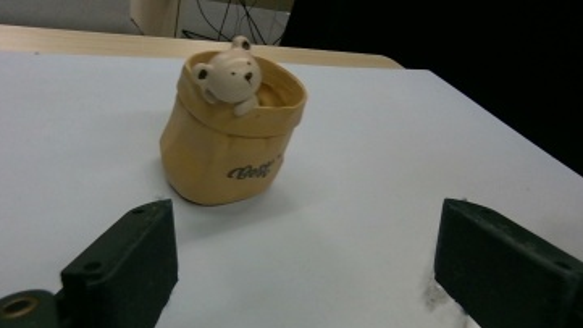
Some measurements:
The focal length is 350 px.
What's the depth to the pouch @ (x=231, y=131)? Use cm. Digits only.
19.4
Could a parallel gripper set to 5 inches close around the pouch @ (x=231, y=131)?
Yep.
